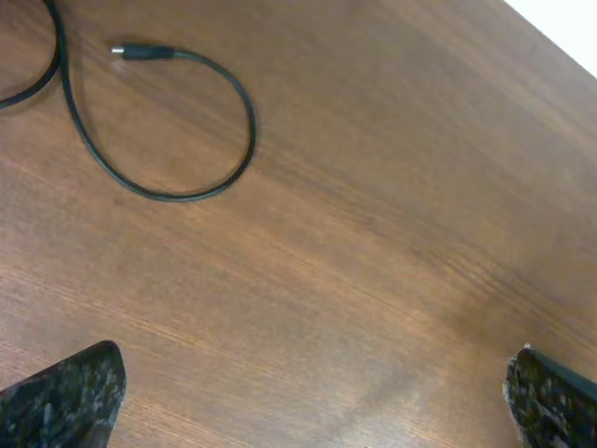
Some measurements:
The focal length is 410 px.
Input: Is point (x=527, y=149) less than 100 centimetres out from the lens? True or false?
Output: True.
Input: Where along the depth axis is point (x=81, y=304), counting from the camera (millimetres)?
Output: 324 millimetres.
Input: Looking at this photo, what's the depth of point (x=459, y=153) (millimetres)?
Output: 483 millimetres.
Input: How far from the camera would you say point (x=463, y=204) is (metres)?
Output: 0.47 metres.
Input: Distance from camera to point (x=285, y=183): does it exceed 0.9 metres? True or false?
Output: False.
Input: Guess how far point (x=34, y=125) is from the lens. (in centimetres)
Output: 34 centimetres.
